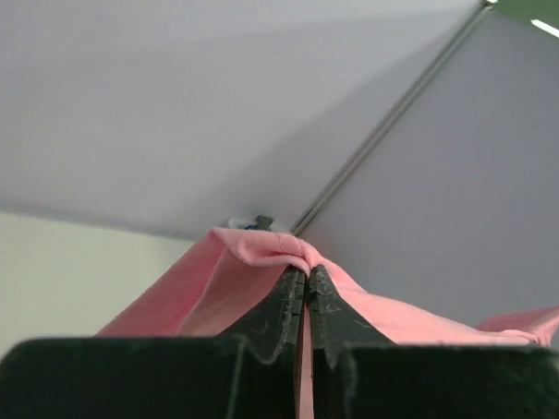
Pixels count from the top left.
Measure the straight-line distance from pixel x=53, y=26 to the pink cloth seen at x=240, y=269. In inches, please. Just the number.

26.3

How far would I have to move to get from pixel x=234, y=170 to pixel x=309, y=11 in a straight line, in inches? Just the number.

16.1

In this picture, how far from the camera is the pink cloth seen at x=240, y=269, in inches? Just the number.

6.4

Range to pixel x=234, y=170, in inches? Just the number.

40.2

